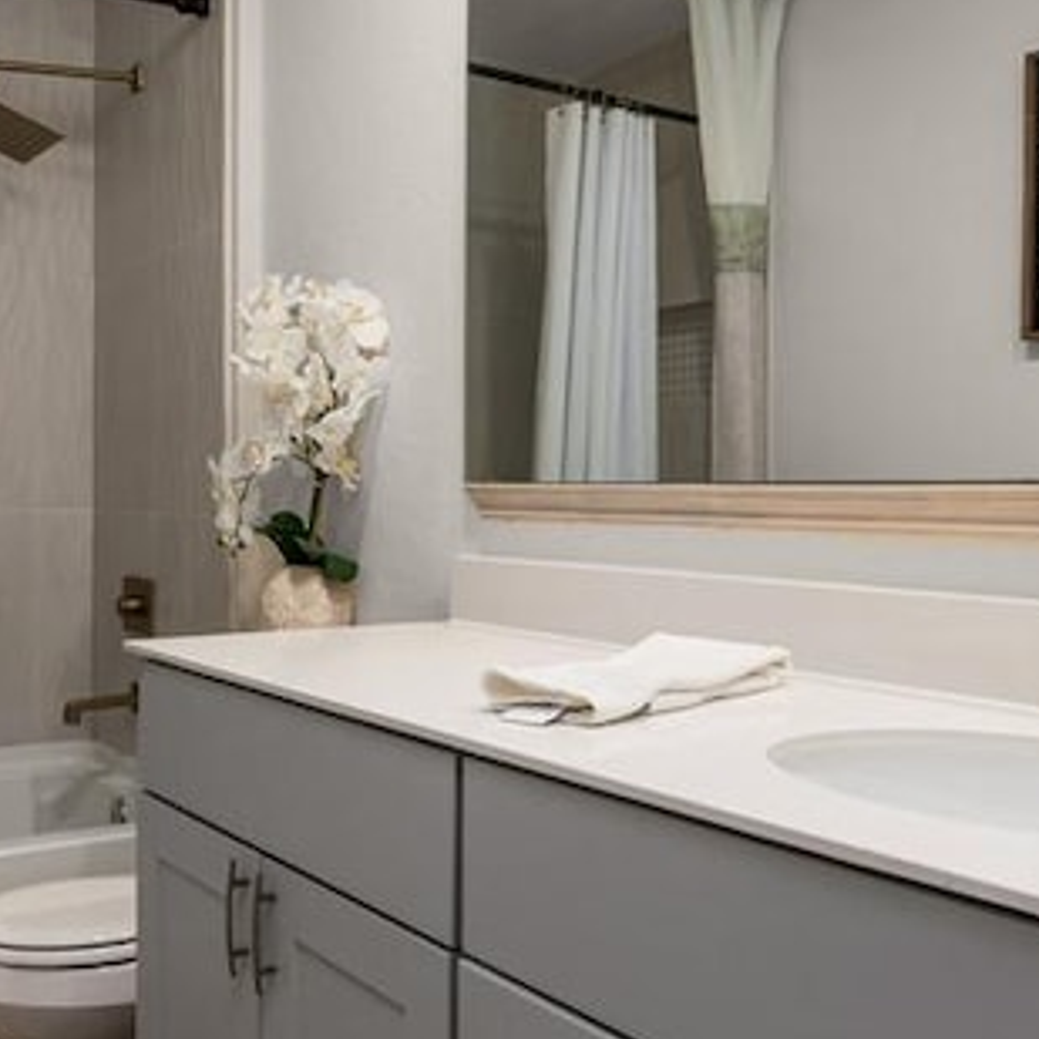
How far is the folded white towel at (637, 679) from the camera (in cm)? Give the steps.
Opposite edges: (492, 711), (787, 651)
Physical size ≈ 28.8 cm
Apparent size = √((787 − 492)² + (711 − 651)²) = 301 px
Focal length ≈ 1390 px
Depth = focal length × physical size / apparent size = 1390 × 28.8 / 301 = 133.0 cm
